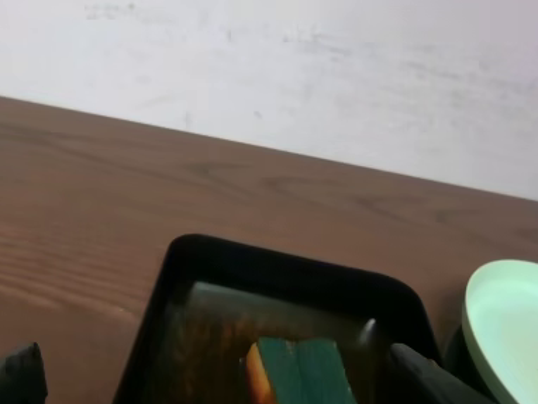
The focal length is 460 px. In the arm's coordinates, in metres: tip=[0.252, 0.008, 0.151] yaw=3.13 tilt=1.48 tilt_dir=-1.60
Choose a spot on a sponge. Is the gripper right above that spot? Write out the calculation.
Sponge: pixel (313, 396)
Going straight down, the gripper lands: below the image
Offset right in the image ≈ 0.081 m
Offset up in the image ≈ 0.097 m
Image right, in the arm's axes = (cos(yaw), sin(yaw)) = (cos(3.13), sin(3.13)) = (-1.000, 0.012)
Image up, in the arm's axes = (-sin(yaw), cos(yaw)) = (-0.012, -1.000)
Move = offset right × image right + offset up × image up = 0.081 × (-1.000, 0.012) + 0.097 × (-0.012, -1.000) = (-0.082, -0.096) m
New position = tip + move = (0.252, 0.008) + (-0.082, -0.096) = (0.170, -0.088) m
Length of the move = √((-0.082)² + (-0.096)²) = 0.126 m
Lined up (within 0.02 m)? 0.126 ≥ 0.02, so no
